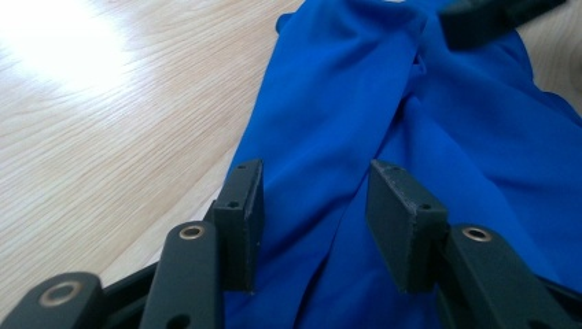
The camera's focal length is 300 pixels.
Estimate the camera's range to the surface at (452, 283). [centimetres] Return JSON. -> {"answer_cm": 6.5}
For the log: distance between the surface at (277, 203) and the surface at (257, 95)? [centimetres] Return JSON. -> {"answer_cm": 7.7}
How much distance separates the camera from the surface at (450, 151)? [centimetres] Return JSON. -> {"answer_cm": 12.6}
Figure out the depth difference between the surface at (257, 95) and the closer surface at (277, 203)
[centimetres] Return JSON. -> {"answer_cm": 5.5}
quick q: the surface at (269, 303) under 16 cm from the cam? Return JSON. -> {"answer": true}
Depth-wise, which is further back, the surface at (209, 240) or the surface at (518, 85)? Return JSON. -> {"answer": "surface at (518, 85)"}
